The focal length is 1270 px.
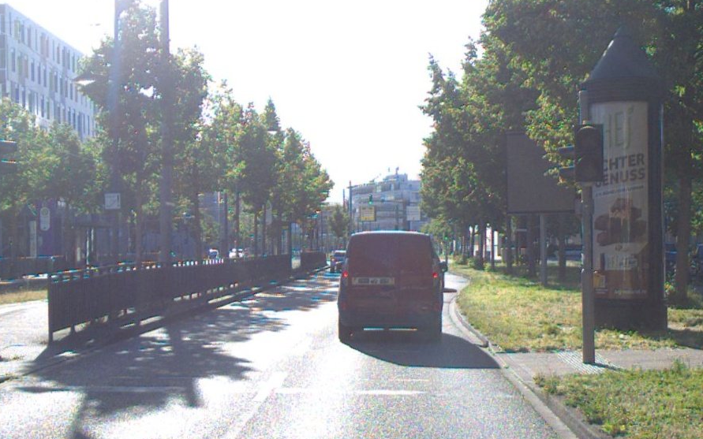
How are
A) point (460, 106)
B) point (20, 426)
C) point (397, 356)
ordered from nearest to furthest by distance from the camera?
point (20, 426), point (397, 356), point (460, 106)

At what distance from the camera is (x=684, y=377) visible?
14.1m

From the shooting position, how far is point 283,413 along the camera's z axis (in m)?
12.4

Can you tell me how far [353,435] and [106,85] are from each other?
16.3 m

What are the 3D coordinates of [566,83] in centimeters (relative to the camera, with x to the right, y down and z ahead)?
(503, -303, 2970)

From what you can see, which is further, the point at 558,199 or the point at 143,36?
the point at 558,199

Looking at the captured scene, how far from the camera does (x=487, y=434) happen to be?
11.1 metres

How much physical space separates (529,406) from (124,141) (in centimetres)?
1761

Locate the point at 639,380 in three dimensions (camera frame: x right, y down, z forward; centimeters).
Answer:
(318, 169, 1389)

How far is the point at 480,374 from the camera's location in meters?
16.5

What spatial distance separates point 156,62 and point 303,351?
37.2ft

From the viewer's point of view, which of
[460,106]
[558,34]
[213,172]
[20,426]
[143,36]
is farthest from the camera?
[460,106]

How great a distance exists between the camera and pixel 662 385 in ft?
42.9

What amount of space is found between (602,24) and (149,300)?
36.2 ft

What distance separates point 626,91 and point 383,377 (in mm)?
9214

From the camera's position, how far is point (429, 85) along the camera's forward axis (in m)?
59.4

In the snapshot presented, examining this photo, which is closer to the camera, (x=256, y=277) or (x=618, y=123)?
(x=618, y=123)

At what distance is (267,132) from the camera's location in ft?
194

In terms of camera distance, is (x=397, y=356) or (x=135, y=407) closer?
(x=135, y=407)

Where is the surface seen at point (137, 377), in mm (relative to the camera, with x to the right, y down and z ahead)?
(-2662, 1888, 16037)

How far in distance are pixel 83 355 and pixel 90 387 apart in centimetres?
430

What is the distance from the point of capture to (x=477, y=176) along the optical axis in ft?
188

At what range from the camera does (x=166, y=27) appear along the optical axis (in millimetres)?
29648
